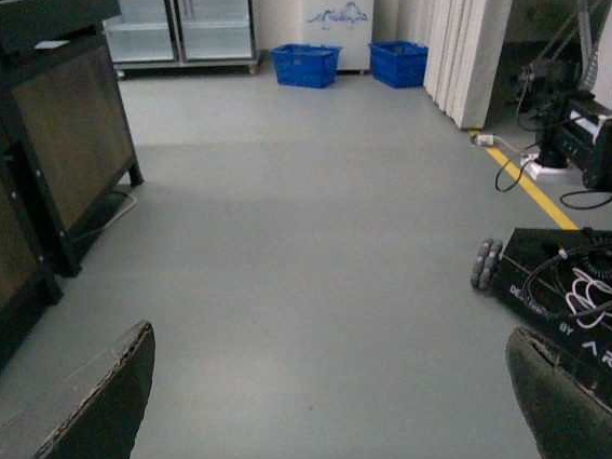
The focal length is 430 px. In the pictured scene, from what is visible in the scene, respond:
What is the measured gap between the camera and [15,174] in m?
1.06

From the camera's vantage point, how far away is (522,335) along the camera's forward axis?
0.306 ft

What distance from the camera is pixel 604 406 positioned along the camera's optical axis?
0.07m

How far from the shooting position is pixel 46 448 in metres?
0.06

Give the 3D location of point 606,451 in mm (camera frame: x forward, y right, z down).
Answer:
(72, 50, 37)

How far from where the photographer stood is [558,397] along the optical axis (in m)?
0.08

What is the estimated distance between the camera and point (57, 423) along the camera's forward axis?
0.214 feet

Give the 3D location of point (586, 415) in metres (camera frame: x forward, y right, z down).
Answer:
(0.075, 0.049, 0.033)

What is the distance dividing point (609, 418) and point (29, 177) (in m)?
1.27

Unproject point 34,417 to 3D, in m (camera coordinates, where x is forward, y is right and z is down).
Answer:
(0.068, -0.044, 0.031)

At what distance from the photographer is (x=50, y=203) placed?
1140 millimetres

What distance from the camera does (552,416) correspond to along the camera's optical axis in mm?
84

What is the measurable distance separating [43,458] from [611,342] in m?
1.03

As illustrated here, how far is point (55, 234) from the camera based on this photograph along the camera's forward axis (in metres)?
1.18
